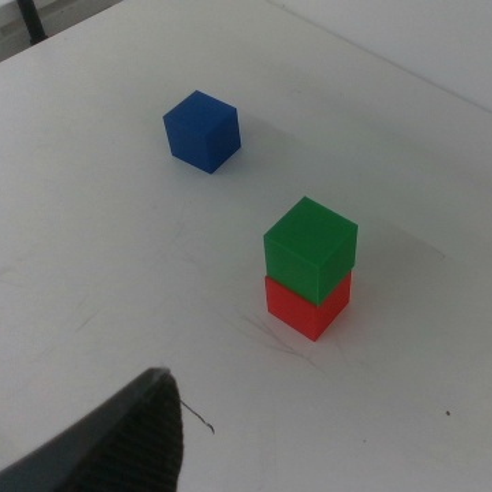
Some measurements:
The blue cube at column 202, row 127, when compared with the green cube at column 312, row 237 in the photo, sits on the left.
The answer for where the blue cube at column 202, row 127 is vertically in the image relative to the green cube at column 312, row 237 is up.
